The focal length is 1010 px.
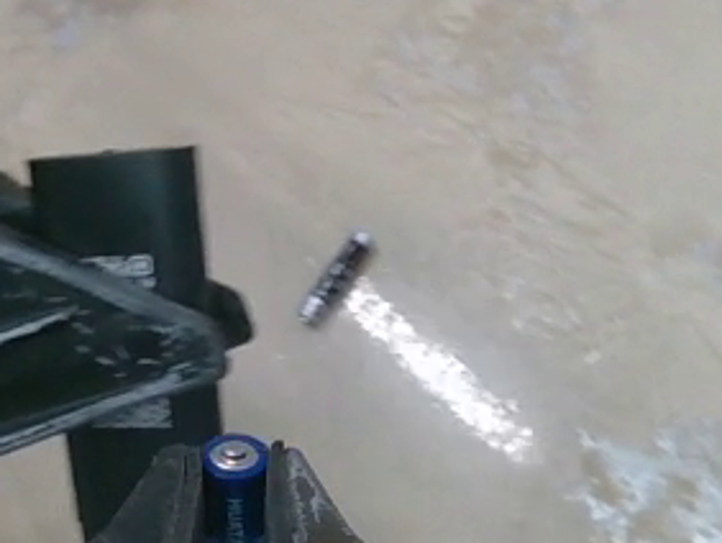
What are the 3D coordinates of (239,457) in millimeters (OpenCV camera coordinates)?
(-16, 25, 132)

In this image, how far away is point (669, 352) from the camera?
0.376 meters

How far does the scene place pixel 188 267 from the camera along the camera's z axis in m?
0.220

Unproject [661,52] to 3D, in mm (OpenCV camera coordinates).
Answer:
(118, -86, 424)

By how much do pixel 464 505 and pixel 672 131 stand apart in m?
0.166

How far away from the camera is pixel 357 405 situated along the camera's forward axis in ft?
1.297

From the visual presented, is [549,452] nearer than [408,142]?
Yes

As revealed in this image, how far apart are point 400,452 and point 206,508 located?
26.3 centimetres

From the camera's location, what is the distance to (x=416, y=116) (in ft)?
1.443

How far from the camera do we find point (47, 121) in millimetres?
490

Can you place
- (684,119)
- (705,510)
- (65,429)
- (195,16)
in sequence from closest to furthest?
(65,429) < (705,510) < (684,119) < (195,16)

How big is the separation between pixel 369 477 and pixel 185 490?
0.886 feet

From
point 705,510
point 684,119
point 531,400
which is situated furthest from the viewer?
point 684,119

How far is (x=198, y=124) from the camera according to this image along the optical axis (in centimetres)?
46.6

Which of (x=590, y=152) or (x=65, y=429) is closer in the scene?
(x=65, y=429)

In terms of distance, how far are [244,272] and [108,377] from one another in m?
0.216

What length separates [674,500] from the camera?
13.98 inches

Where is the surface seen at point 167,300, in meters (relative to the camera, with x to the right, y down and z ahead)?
(-0.042, 0.006, 0.217)

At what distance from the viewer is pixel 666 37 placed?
0.427 m

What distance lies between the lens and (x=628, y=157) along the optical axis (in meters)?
0.410

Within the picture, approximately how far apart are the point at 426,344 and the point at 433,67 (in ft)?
0.412

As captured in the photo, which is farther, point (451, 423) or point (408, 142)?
point (408, 142)

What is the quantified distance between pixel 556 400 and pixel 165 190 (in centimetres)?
20.9
